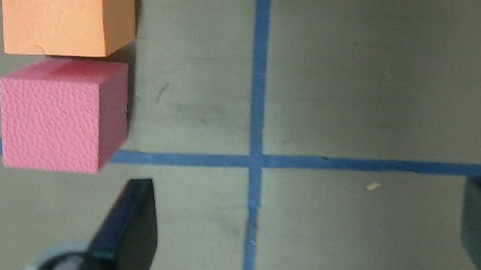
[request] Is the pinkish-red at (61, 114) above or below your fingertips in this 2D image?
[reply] Above.
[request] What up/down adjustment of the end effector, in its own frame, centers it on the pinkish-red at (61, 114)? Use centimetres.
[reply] 2.3 centimetres down.
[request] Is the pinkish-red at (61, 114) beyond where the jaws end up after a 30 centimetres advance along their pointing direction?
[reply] Nope.
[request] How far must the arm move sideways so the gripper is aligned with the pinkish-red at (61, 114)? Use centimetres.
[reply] 14.1 centimetres to the left.
